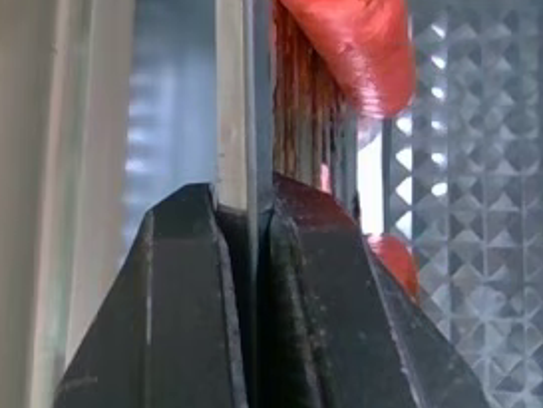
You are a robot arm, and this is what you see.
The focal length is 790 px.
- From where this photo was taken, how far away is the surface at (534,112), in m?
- 0.300 m
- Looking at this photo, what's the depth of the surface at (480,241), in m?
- 0.300 m
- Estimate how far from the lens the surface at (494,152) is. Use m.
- 0.301 m
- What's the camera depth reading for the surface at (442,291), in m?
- 0.300 m
